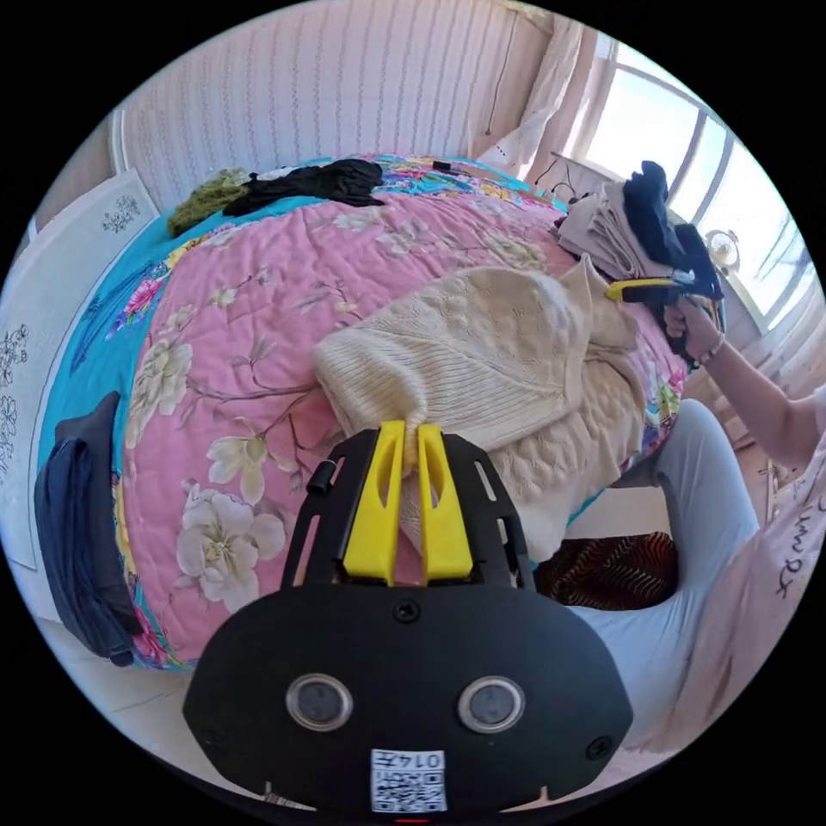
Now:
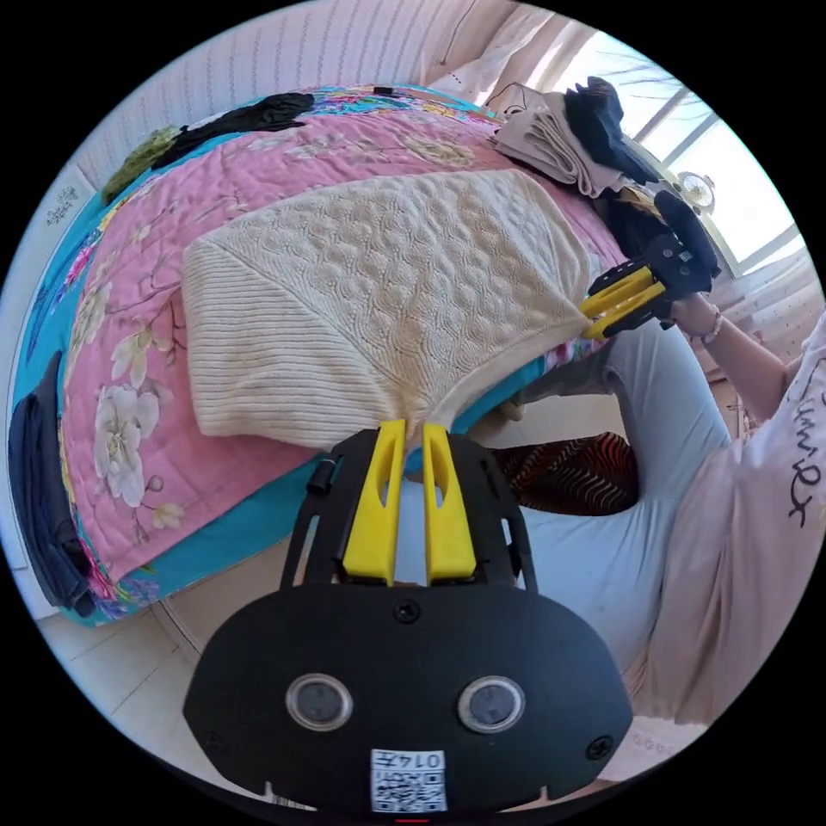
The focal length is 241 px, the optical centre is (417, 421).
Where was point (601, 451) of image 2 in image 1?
[650, 549]
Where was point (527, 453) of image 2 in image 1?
[581, 546]
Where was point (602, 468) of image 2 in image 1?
[650, 565]
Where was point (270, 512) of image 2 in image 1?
hidden
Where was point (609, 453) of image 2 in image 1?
[656, 550]
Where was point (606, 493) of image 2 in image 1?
[651, 586]
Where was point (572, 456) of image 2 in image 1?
[625, 555]
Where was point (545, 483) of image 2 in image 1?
[598, 579]
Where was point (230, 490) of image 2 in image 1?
hidden
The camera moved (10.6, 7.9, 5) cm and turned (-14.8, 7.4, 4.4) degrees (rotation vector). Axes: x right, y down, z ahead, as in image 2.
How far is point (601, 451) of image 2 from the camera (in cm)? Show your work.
Same point in image 1: (650, 549)
Lens distortion: too large to triangulate
Depth ≈ 37.5 cm
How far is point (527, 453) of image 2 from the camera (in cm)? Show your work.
Same point in image 1: (581, 546)
Lens distortion: too large to triangulate
Depth ≈ 56.9 cm
